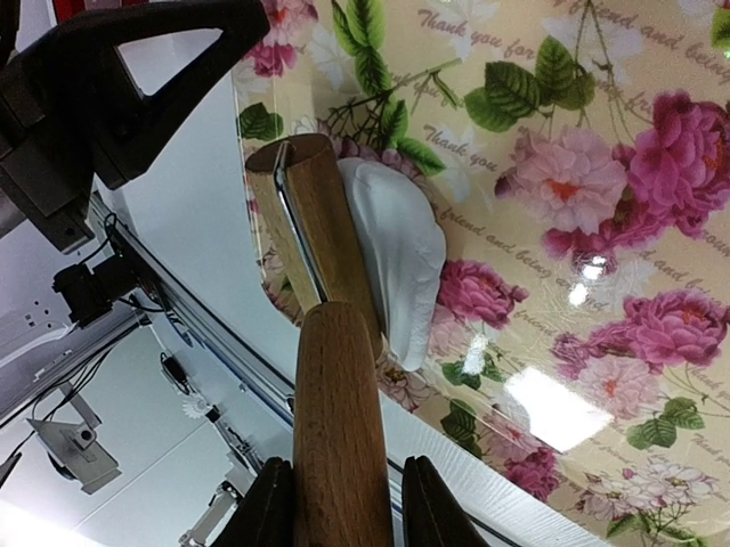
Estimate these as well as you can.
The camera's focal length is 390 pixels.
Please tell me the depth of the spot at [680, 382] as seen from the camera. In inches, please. Maybe 3.7 inches.
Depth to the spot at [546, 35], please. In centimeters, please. About 7.5 centimeters.
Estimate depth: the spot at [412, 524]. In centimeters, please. The spot at [412, 524] sits about 6.9 centimeters away.
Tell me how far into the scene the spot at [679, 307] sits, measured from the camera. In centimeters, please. 8.6 centimeters, roughly.
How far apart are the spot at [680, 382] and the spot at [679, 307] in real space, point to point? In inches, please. They're about 1.2 inches apart.
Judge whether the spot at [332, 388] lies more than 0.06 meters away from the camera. Yes.
